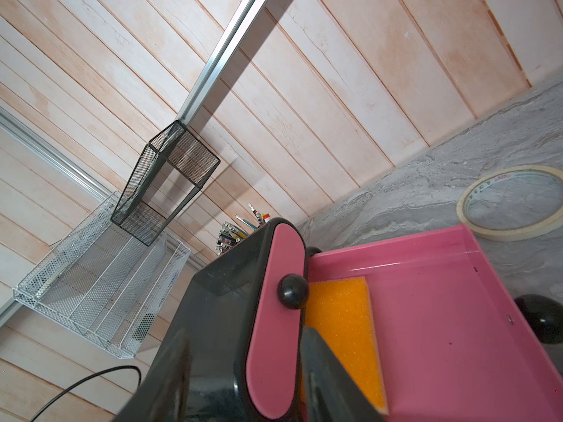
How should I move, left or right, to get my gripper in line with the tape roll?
Right.
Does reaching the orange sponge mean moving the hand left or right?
Right.
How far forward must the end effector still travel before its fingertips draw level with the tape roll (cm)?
Roughly 13.9 centimeters.
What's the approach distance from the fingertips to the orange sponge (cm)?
Roughly 12.3 centimeters.
